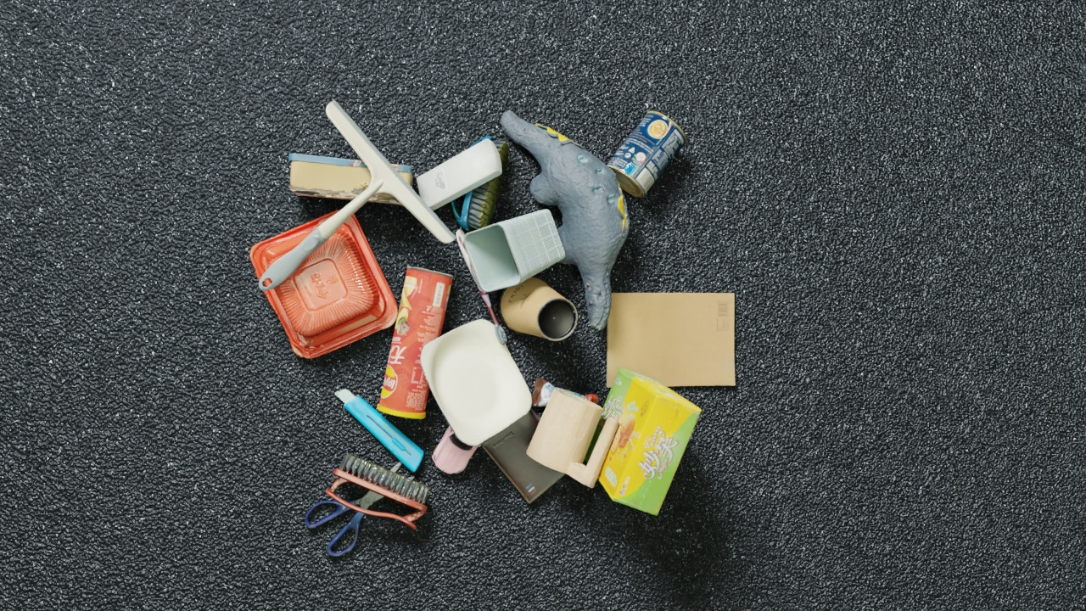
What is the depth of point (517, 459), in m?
1.18
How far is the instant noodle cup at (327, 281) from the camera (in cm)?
110.7
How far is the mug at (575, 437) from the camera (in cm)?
113.0
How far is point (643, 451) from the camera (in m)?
1.08
